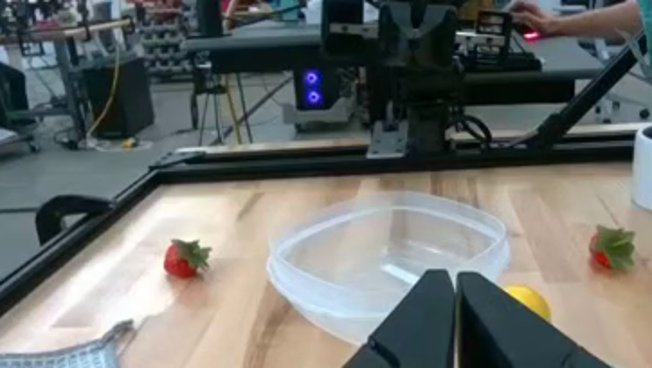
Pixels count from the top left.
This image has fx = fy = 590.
Q: What depth does the camera see point (460, 302) at?
A: 9 centimetres
Q: Need depth of point (620, 291) from the camera.
A: 47 centimetres
Q: I need to know if point (226, 257) is closer than 50 centimetres to the camera. Answer yes or no.
A: no
